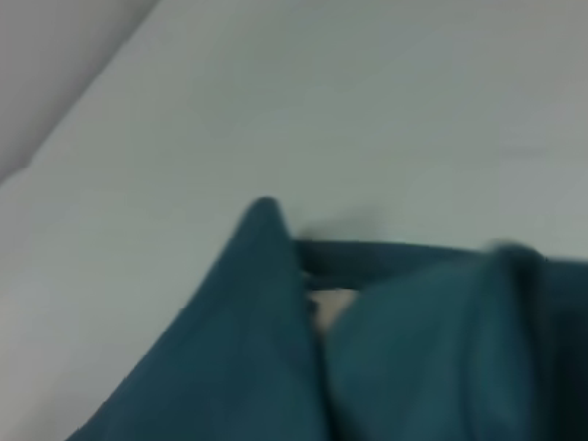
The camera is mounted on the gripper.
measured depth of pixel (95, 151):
31.2 inches.
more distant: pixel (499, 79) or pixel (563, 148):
Pixel (499, 79).
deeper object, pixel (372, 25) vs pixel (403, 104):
Pixel (372, 25).
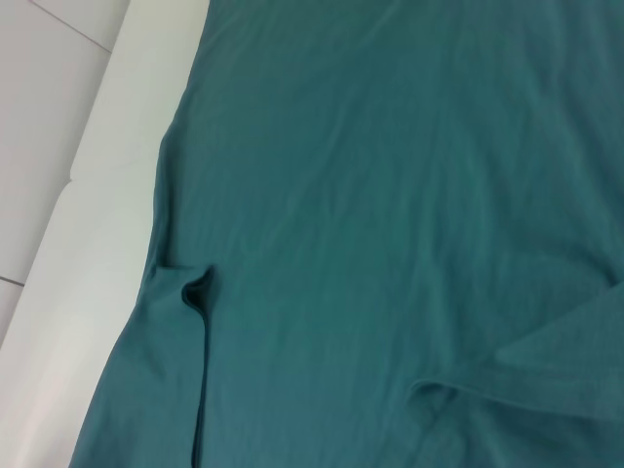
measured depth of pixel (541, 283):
11.9 inches.
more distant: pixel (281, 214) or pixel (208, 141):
Pixel (208, 141).
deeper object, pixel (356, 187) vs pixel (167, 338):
Pixel (167, 338).
